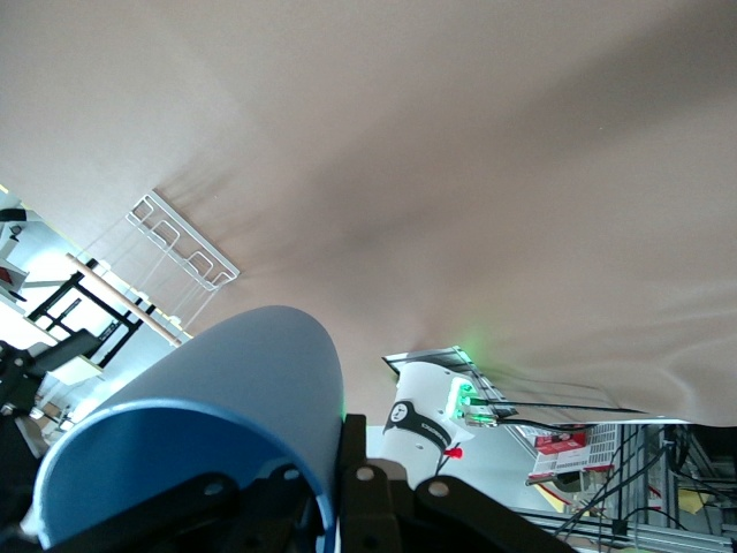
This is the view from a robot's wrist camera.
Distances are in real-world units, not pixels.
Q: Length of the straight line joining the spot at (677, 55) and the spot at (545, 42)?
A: 110 mm
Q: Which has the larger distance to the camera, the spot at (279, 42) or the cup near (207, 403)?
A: the spot at (279, 42)
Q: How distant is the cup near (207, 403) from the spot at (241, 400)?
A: 8 mm
